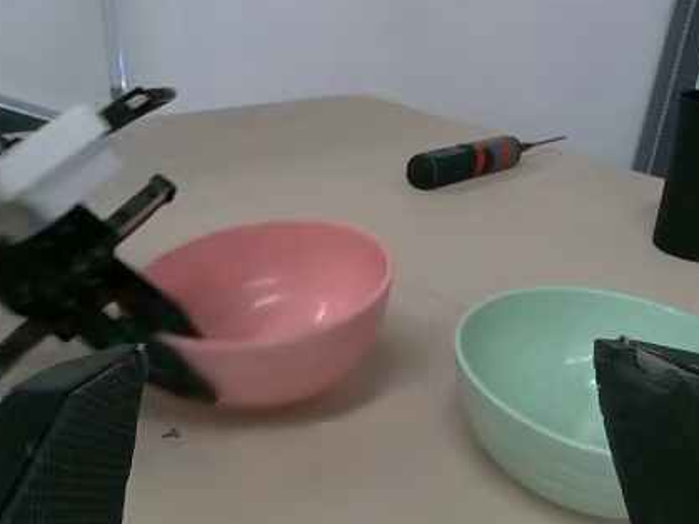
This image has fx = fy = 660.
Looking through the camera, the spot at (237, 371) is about 284 mm away.
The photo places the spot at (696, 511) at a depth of 73 mm.
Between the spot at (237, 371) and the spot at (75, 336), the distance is 80 mm.
